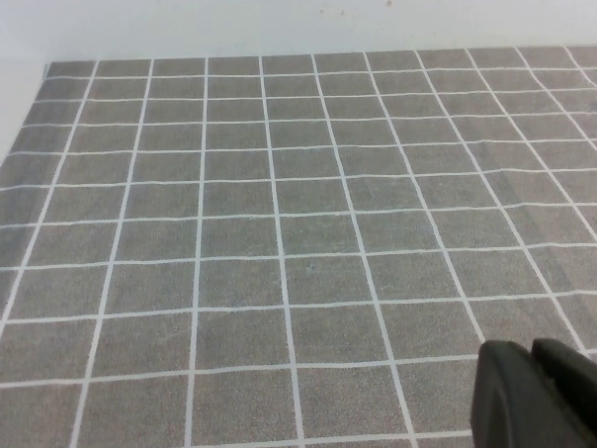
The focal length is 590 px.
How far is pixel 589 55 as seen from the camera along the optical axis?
1.884 feet

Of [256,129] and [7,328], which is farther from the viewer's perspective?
[256,129]

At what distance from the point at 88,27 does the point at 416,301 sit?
404 millimetres

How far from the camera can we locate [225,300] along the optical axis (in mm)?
331

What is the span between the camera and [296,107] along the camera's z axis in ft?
1.640

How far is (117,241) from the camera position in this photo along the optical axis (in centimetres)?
36.8

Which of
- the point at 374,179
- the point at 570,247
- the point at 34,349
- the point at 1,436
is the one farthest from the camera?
the point at 374,179

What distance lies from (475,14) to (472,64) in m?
0.050

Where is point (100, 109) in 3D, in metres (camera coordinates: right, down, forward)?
(-0.165, -0.095, 0.494)

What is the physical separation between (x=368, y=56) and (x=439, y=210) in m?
0.237

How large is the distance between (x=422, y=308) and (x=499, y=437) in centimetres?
23.4

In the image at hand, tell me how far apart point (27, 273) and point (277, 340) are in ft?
0.508

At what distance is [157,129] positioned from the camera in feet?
1.546

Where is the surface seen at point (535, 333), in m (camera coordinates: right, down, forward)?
(0.124, 0.058, 0.313)

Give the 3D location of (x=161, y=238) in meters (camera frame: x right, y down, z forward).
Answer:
(-0.086, 0.009, 0.371)

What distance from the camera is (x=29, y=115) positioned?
0.486 m

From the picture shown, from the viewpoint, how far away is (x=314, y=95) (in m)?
0.515

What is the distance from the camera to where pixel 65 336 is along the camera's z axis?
0.310 m

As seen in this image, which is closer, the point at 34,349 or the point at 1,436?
the point at 1,436

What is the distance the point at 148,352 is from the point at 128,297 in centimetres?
4.3

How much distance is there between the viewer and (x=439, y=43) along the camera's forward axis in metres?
0.583

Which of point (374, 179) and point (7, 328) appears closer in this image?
point (7, 328)

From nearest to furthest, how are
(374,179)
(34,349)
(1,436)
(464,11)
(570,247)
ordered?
(1,436) < (34,349) < (570,247) < (374,179) < (464,11)
